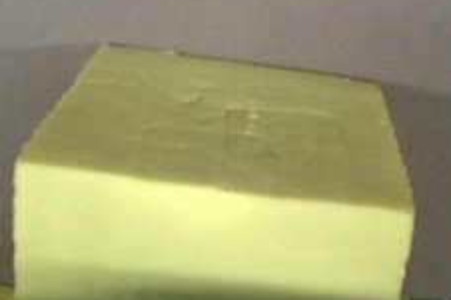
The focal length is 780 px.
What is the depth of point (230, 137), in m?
0.139
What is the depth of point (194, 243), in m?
0.122
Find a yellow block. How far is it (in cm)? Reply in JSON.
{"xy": [214, 209], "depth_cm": 12.0}
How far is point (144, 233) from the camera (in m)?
0.122
